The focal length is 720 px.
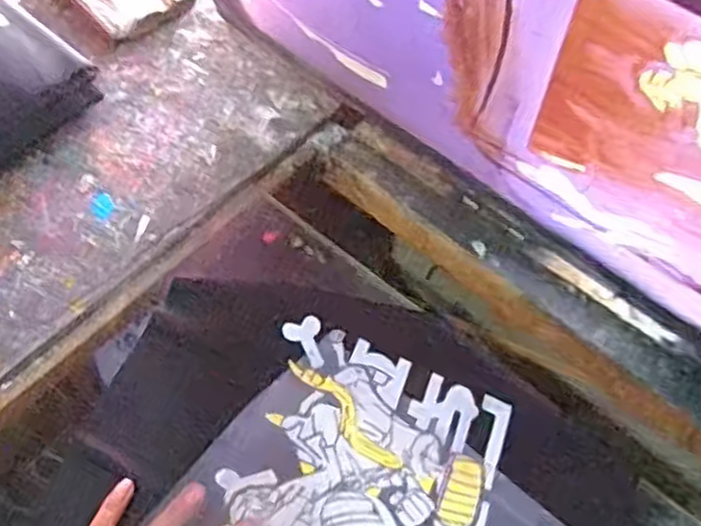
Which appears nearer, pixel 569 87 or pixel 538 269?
pixel 569 87

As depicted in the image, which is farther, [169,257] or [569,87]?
[169,257]

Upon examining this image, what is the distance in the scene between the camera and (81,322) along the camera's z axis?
1.759 ft

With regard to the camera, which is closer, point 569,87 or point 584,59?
point 584,59

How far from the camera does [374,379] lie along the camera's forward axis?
0.57 m

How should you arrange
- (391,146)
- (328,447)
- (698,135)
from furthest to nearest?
(391,146), (328,447), (698,135)

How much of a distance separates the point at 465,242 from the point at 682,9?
1.365 ft

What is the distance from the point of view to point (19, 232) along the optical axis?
56.4 centimetres

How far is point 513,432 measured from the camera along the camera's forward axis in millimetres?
578

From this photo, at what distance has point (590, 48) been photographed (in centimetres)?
30.4

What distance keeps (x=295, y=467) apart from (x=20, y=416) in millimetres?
201

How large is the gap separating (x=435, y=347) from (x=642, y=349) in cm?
15.7

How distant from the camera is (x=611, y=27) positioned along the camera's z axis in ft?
0.92

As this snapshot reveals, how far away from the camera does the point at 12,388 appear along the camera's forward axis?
495 millimetres

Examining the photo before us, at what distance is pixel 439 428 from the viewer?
55.9 centimetres

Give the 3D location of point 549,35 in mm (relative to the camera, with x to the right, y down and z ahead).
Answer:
(76, -93, 316)

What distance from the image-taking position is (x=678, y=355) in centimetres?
62.6

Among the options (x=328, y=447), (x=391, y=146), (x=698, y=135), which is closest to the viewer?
(x=698, y=135)

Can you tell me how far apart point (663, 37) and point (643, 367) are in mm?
397

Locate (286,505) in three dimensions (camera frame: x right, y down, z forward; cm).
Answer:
(-4.7, 16.5, 50.2)

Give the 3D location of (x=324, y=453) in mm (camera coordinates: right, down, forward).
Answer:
(-23, 135, 528)

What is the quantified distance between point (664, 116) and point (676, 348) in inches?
13.93

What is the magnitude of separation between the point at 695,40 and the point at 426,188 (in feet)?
1.35
